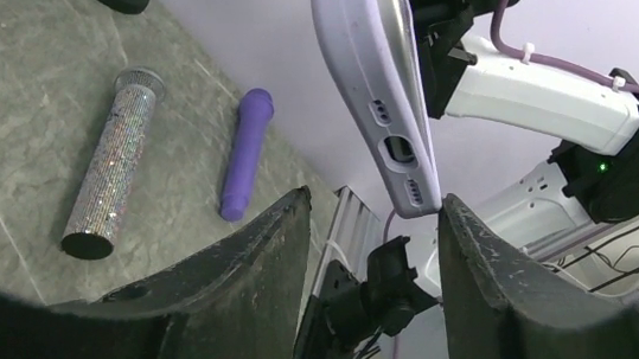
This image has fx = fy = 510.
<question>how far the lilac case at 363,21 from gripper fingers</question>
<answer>My estimate: 2.8 inches.</answer>
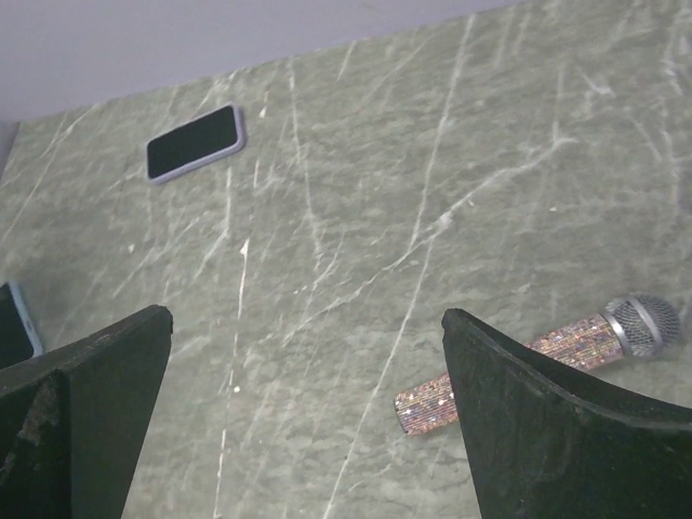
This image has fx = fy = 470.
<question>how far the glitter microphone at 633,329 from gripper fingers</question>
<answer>My estimate: 12.6 inches.</answer>
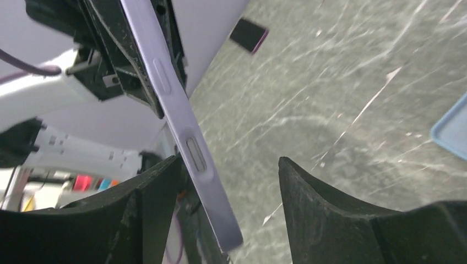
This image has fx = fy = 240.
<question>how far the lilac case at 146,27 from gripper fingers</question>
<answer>My estimate: 3.4 inches.</answer>
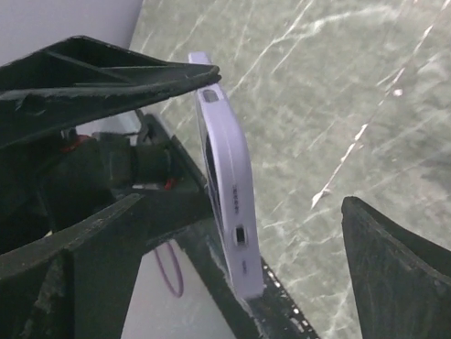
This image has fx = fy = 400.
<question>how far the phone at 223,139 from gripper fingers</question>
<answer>My estimate: 1.1 inches.</answer>
